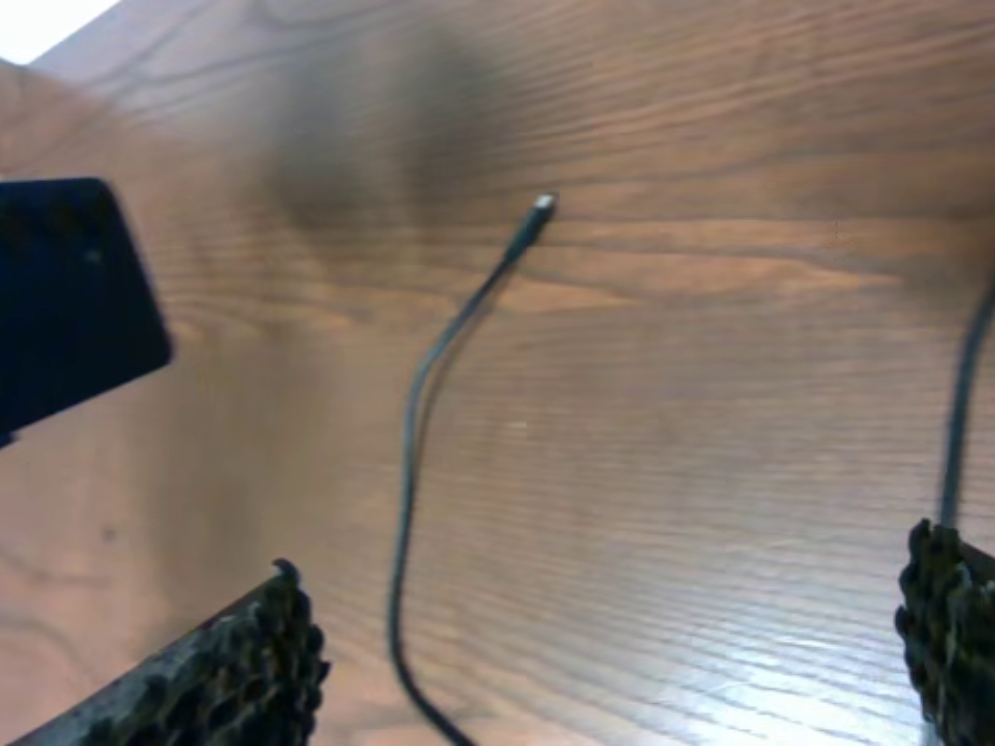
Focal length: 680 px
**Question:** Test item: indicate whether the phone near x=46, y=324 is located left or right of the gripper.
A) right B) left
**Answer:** B

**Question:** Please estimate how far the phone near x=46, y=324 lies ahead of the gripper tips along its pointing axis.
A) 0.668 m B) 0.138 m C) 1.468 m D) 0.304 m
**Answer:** B

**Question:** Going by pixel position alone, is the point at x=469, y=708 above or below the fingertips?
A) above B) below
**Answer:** B

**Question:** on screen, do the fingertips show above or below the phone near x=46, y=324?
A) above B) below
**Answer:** B

